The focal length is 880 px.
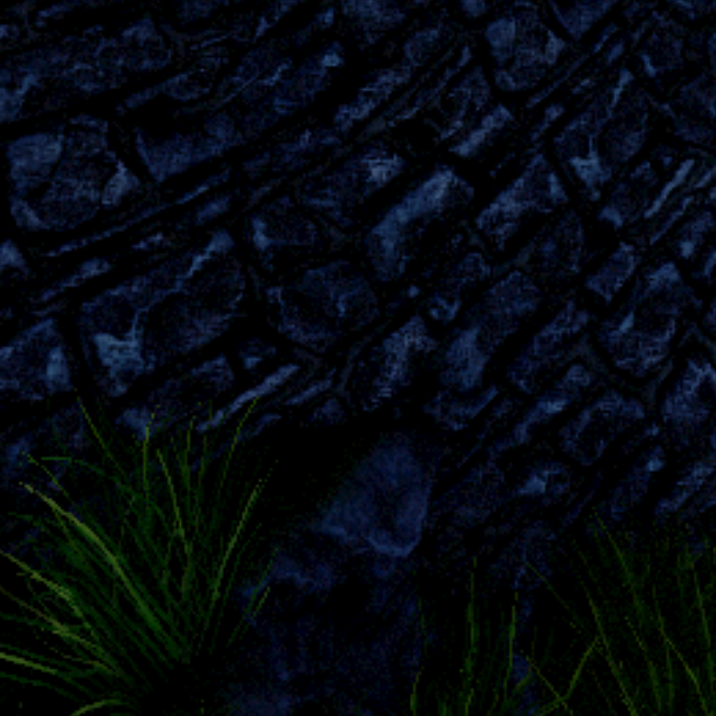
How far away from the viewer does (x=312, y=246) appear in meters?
4.58

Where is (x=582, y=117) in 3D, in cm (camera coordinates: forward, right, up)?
(504, 136, 144)

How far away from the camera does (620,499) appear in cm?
538

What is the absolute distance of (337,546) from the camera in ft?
13.5

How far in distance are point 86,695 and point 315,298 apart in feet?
6.31

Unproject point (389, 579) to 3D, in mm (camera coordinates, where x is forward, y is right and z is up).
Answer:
(4301, 175, -948)

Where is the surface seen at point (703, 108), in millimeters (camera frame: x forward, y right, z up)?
(5321, 2255, 1596)

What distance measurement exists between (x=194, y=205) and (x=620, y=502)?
2.73 meters

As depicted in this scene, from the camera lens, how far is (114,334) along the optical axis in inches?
168

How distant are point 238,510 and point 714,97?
3.88 meters

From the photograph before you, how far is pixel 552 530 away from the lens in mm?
5358

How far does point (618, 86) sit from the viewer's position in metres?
5.08

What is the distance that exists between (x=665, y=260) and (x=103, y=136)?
3.33m

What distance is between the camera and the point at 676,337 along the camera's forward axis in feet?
17.6

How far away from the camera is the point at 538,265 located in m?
5.06

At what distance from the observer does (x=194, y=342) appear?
4400 mm
